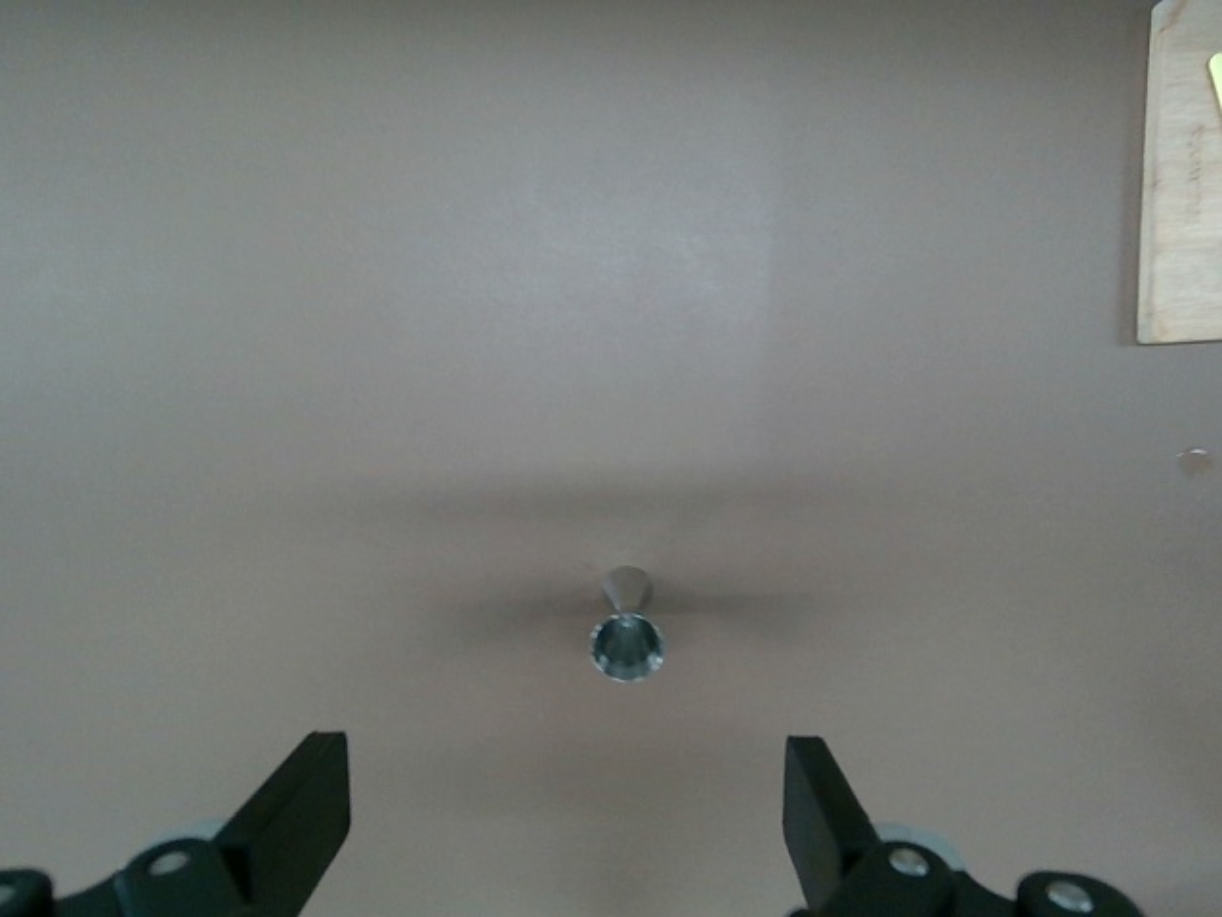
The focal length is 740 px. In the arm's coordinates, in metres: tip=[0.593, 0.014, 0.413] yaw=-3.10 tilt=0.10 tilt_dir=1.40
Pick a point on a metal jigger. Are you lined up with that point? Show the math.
Metal jigger: at (625, 644)
Spot straight below the gripper: (615, 447)
Gap right in the picture: about 0.007 m
Gap up in the picture: about -0.117 m
Picture right, in the arm's axes = (cos(yaw), sin(yaw)) = (cos(-3.10), sin(-3.10)) = (-0.999, -0.042)
Picture up, in the arm's axes = (-sin(yaw), cos(yaw)) = (0.042, -0.999)
Move = gap right * picture right + gap up * picture up = 0.007 * (-0.999, -0.042) + (-0.117) * (0.042, -0.999) = (-0.012, 0.117) m
Goal = tip + move = (0.593, 0.014) + (-0.012, 0.117) = (0.581, 0.131) m
Length of the move = sqrt((-0.012)^2 + 0.117^2) = 0.118 m
Lined up (within 0.02 m)? 0.118 >= 0.02, so no
